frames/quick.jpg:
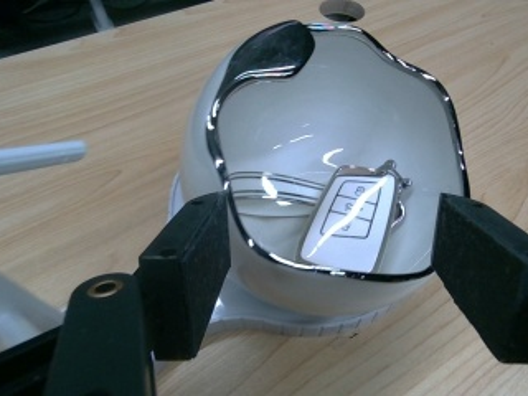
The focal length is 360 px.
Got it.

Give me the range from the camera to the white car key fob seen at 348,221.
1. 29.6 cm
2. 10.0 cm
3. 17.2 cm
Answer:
3
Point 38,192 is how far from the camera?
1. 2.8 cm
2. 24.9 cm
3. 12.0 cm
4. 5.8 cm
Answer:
2
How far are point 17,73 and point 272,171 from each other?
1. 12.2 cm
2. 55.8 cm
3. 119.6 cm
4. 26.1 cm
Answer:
4
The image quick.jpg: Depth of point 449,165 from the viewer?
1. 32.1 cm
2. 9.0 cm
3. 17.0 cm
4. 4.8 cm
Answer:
3
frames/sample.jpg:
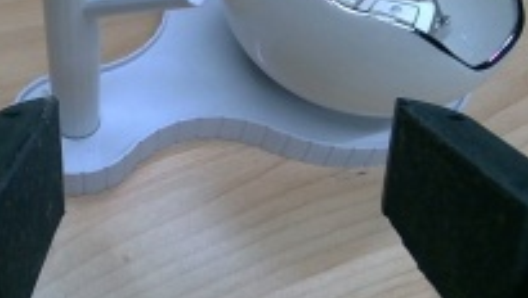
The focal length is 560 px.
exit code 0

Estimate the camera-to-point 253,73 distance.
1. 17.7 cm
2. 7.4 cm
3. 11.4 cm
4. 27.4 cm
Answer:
4
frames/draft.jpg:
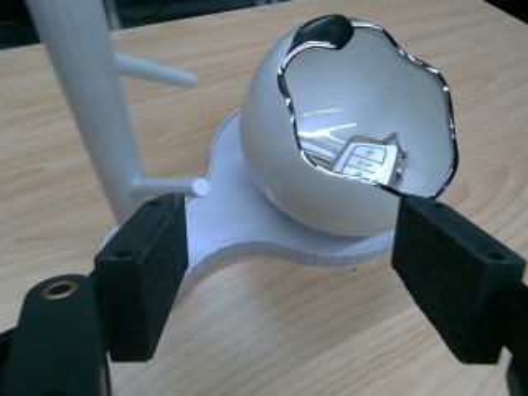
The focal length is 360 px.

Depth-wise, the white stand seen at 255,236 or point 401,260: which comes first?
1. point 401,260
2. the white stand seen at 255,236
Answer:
1
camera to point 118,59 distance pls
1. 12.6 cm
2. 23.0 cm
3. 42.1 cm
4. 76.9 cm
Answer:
1
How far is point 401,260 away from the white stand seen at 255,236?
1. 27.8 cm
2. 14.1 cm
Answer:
2
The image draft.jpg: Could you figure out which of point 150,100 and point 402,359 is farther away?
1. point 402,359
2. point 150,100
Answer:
2
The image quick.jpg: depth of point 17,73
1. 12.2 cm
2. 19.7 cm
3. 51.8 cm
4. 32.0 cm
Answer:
4
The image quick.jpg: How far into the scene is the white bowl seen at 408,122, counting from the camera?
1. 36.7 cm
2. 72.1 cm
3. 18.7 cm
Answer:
3
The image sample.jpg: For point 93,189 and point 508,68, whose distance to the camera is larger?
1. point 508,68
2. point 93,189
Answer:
1
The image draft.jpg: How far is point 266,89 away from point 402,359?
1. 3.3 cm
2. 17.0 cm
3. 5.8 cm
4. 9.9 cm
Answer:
2
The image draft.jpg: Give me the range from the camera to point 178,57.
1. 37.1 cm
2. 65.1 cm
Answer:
1
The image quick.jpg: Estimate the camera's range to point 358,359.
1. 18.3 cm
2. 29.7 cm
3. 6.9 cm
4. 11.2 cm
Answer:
1
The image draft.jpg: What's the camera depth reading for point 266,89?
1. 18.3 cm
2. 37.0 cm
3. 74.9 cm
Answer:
1
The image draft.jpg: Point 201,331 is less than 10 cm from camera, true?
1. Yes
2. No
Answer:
2
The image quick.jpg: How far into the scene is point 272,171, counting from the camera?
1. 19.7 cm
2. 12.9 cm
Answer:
1
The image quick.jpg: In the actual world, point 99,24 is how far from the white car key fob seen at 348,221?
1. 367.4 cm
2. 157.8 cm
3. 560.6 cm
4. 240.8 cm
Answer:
2
